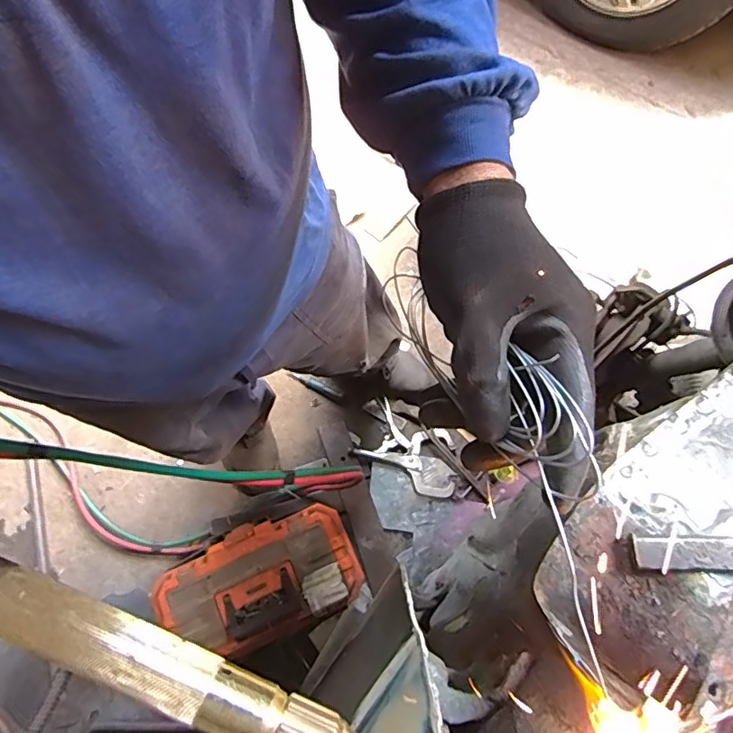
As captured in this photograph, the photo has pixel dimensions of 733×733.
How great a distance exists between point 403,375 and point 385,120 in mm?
1058

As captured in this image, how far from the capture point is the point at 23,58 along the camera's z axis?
174 millimetres

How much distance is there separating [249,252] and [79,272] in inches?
3.74

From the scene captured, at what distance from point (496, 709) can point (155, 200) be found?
1.112 ft

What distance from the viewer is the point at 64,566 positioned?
4.161 ft

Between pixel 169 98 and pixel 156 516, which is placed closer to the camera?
pixel 169 98

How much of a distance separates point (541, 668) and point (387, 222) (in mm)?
1353

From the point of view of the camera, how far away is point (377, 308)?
0.876 m

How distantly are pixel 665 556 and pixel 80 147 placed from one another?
0.417 metres

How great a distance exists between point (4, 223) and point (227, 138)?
10.1 centimetres

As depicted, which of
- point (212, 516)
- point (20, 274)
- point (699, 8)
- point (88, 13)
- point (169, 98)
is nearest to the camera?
point (88, 13)

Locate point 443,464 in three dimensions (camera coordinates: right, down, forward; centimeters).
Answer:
(19.0, 24.1, 132.5)

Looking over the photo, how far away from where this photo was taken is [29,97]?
0.185 m

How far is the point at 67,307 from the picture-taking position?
27.4 cm

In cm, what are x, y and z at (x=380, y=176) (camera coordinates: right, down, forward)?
(3.9, -53.6, 151.8)

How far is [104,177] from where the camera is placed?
22.1 centimetres

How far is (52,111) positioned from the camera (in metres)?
0.191

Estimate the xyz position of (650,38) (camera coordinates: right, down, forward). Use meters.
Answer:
(0.882, -1.020, 1.673)

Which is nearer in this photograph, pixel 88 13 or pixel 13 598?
pixel 88 13

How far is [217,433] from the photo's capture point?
83.8 cm

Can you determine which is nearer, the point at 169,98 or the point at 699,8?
the point at 169,98

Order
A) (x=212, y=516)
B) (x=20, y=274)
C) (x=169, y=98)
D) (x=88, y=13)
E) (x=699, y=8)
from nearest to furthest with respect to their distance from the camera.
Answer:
1. (x=88, y=13)
2. (x=169, y=98)
3. (x=20, y=274)
4. (x=212, y=516)
5. (x=699, y=8)

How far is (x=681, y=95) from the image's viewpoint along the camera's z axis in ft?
5.702
